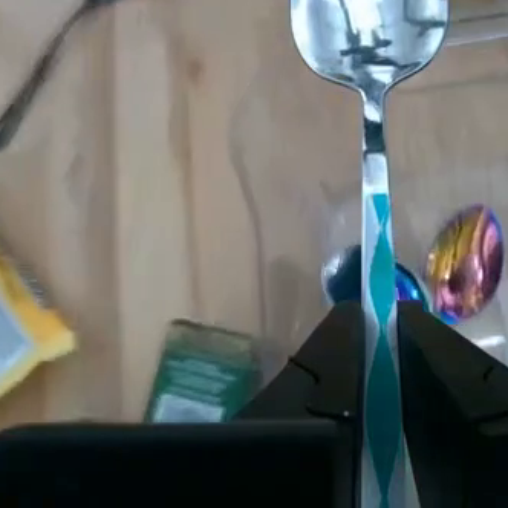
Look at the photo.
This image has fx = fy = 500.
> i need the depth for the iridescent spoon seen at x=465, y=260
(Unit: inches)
Looking through the camera, the iridescent spoon seen at x=465, y=260 is about 9 in away.
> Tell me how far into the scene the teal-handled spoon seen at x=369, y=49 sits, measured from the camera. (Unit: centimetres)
The teal-handled spoon seen at x=369, y=49 is at a depth of 11 cm.
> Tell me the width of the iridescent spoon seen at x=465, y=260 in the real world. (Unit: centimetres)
The span of the iridescent spoon seen at x=465, y=260 from edge to edge is 4 cm.
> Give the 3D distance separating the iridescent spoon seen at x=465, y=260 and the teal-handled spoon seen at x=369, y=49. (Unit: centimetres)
The direct distance between the iridescent spoon seen at x=465, y=260 and the teal-handled spoon seen at x=369, y=49 works out to 14 cm.
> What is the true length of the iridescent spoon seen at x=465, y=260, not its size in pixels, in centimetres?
A ruler laid along the iridescent spoon seen at x=465, y=260 would read about 5 cm.
